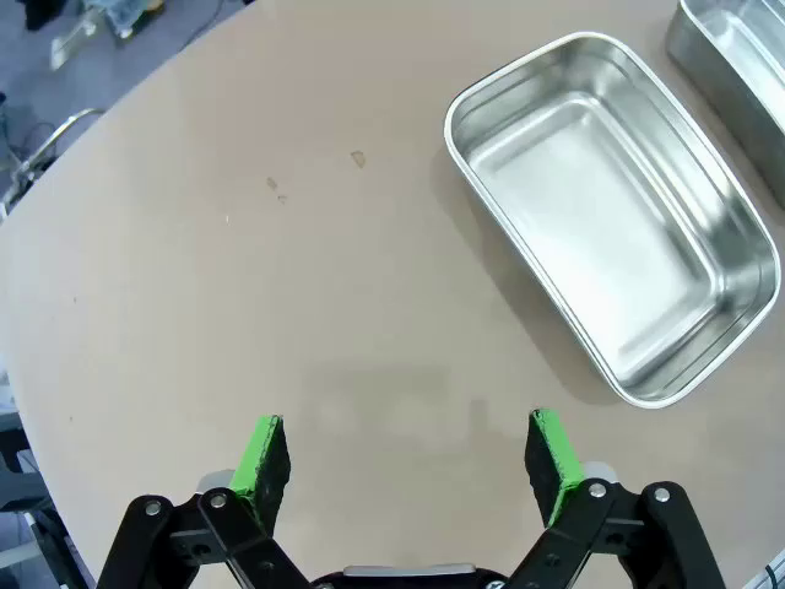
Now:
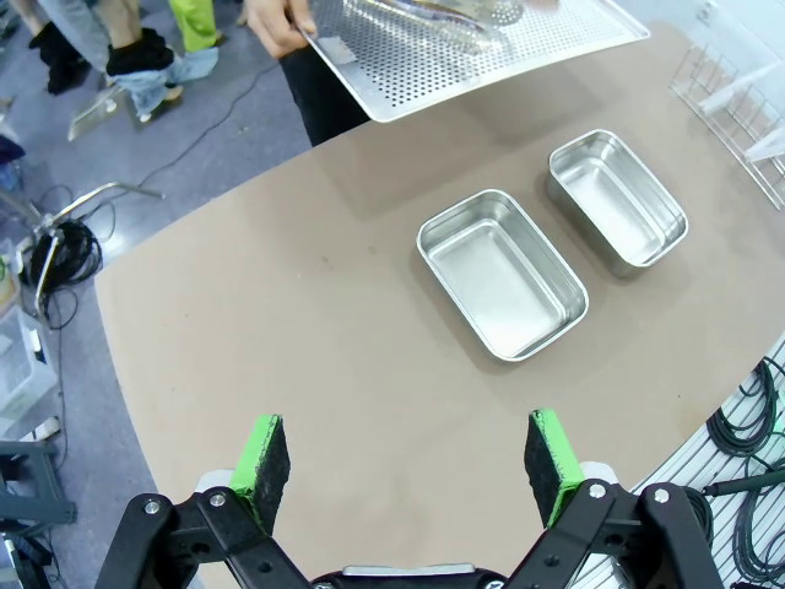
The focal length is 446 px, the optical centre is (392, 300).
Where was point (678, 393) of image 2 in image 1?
out of view
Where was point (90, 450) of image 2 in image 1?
hidden
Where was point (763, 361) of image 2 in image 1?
out of view
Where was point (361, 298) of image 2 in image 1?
[338, 255]
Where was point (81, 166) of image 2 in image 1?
[63, 97]
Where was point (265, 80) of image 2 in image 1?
out of view
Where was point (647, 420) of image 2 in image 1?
out of view
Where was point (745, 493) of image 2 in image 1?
out of view
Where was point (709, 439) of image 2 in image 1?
out of view
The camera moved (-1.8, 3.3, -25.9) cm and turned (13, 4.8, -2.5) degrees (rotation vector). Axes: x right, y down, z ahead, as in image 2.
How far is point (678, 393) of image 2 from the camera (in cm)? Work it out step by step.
Same point in image 1: out of view, so can't triangulate
Depth by eye ~ 45.5 cm
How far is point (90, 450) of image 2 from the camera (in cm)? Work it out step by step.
Same point in image 1: hidden, so can't triangulate
Depth by eye ~ 128.6 cm
